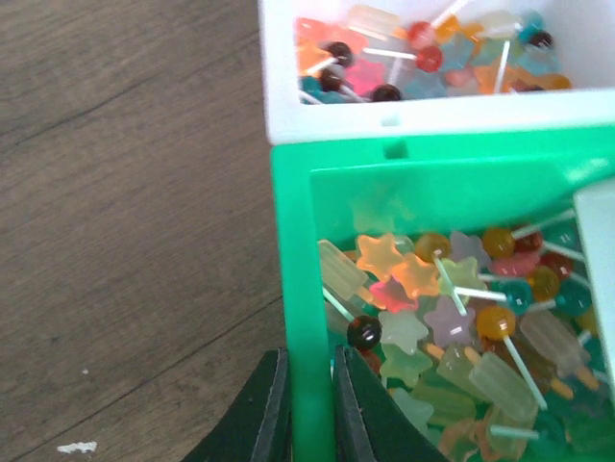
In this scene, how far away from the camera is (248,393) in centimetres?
6.8

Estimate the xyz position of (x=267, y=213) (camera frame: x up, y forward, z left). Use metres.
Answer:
(0.010, 0.183, 0.021)

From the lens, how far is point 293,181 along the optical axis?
0.103m

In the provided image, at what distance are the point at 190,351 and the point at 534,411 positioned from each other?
144 millimetres

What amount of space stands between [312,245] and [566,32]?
7.61 inches

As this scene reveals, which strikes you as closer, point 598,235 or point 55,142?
point 598,235

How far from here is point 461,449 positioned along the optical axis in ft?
0.482

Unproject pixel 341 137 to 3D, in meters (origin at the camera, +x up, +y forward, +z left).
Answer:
(0.028, 0.108, -0.009)

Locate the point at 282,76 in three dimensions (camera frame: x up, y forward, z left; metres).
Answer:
(0.047, 0.113, 0.009)

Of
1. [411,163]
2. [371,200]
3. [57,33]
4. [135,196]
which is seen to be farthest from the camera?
[57,33]

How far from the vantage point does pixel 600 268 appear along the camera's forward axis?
5.05 inches

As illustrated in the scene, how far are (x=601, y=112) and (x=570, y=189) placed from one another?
0.030 m

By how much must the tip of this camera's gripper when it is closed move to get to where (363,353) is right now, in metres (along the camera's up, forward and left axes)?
(-0.014, 0.058, -0.021)

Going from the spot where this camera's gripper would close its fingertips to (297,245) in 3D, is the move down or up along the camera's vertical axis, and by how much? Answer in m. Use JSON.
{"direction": "up", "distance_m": 0.032}

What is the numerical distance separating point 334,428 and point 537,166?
0.096m

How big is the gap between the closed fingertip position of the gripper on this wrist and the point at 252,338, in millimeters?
77

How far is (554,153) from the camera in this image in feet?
0.361

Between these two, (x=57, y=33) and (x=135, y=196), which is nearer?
(x=135, y=196)

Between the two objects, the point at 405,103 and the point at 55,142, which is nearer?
the point at 405,103

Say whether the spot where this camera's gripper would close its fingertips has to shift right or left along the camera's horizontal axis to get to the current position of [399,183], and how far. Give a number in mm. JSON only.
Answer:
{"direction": "right", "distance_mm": 27}

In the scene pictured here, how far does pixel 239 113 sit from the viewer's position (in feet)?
0.646

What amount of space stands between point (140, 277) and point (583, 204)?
18.1 centimetres

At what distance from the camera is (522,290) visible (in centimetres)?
15.9

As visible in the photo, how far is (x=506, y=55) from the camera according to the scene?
198mm

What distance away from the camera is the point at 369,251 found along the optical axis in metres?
0.161

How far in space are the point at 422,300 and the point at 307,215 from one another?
83 millimetres

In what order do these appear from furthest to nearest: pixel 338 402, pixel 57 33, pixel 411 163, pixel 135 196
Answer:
pixel 57 33 → pixel 135 196 → pixel 411 163 → pixel 338 402
